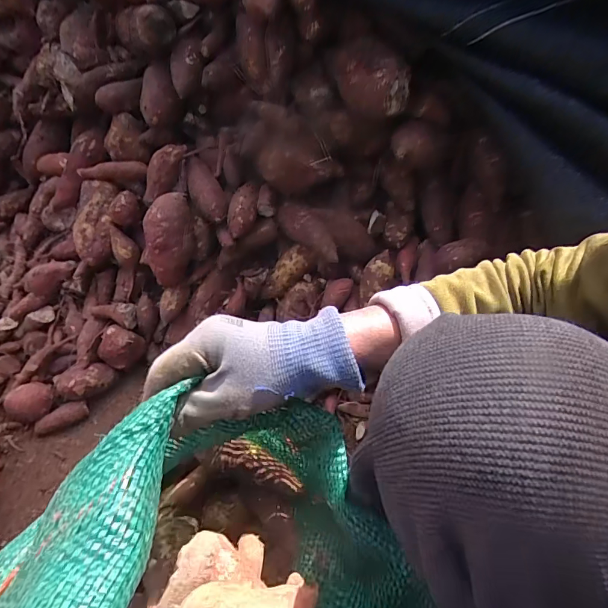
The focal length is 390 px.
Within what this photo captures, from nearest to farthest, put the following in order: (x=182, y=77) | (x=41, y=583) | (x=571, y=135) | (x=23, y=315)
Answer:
(x=41, y=583), (x=571, y=135), (x=182, y=77), (x=23, y=315)

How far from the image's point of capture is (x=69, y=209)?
26.06 inches

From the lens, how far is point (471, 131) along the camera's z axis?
52.1 cm

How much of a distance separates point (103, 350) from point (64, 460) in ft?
0.553

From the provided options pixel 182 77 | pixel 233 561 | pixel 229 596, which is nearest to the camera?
pixel 229 596

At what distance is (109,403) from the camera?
0.629 m

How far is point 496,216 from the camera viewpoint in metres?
0.537

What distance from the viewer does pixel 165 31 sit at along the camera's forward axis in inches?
21.11

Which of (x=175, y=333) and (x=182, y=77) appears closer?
(x=182, y=77)

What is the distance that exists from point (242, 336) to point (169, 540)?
0.208 meters

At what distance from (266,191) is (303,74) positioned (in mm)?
166

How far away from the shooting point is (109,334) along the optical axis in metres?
0.609

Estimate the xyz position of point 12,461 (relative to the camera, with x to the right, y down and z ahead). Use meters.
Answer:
(-0.430, 0.232, 0.573)

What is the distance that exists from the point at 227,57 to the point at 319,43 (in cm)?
14.2

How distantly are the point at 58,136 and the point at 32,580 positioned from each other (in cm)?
74.0

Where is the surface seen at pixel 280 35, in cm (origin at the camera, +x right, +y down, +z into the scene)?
(-3.1, -34.9, 50.6)

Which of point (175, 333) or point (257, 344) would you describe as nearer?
point (257, 344)

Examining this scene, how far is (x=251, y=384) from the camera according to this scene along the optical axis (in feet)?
0.836

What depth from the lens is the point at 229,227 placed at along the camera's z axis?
23.13 inches

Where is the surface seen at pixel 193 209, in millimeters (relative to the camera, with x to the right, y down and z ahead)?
(-167, -143, 588)

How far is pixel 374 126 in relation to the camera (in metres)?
0.517

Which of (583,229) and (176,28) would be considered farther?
(176,28)

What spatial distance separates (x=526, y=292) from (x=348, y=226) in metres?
0.299
